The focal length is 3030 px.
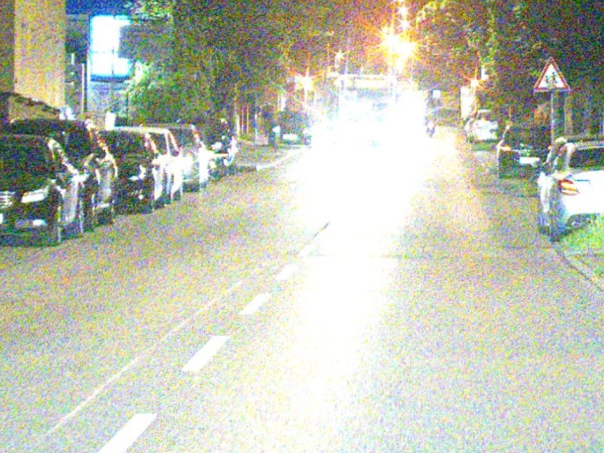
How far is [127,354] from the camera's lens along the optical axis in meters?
20.7

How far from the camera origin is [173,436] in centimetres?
1538

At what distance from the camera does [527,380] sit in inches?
751

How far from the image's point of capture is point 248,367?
19.9 meters

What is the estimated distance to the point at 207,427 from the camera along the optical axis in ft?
51.9

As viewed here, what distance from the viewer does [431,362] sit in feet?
66.2

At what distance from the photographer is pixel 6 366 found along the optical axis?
19.7m

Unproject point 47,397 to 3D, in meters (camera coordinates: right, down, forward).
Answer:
(-1.47, 0.98, 17.62)

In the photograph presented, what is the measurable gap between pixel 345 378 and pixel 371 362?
1.03 metres

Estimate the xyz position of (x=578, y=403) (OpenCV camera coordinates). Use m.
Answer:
(1.59, 1.01, 17.36)

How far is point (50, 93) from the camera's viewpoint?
67.3 meters

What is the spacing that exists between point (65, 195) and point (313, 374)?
2159cm

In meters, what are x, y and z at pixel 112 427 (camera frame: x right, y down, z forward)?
(-0.99, 1.04, 15.88)

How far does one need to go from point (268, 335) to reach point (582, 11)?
41.3 meters

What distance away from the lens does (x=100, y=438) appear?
1528 cm

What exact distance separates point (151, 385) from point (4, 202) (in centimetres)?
1866
